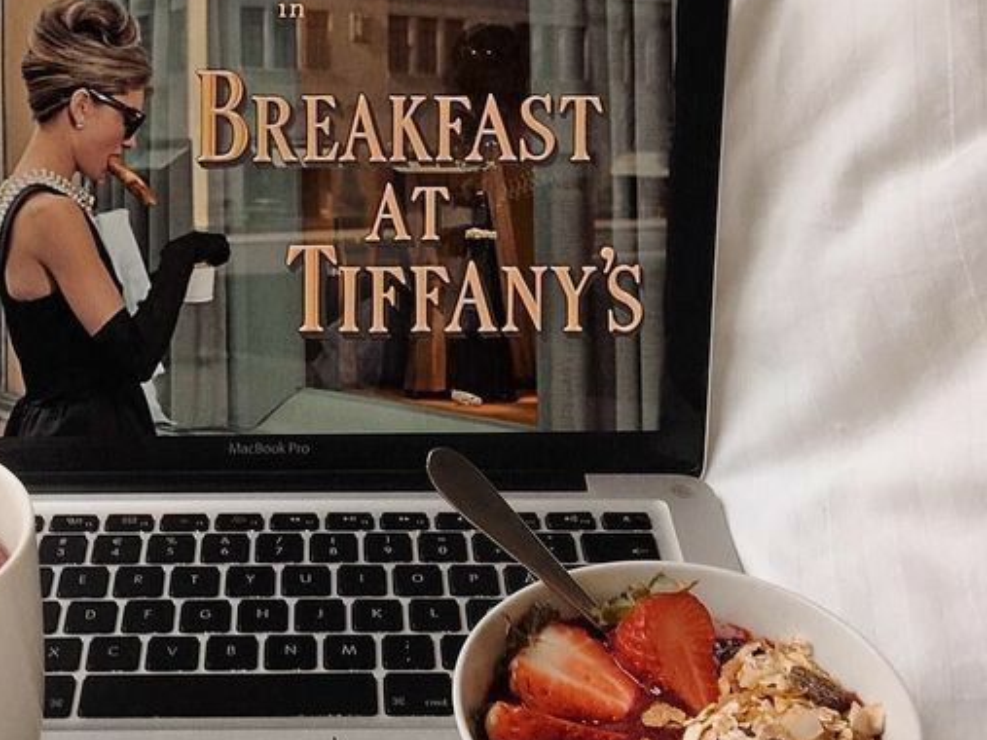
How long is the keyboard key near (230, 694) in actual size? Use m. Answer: Approximately 0.083 m.
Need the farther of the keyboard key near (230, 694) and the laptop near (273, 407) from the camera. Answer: The laptop.
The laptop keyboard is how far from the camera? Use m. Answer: Approximately 0.711 m.
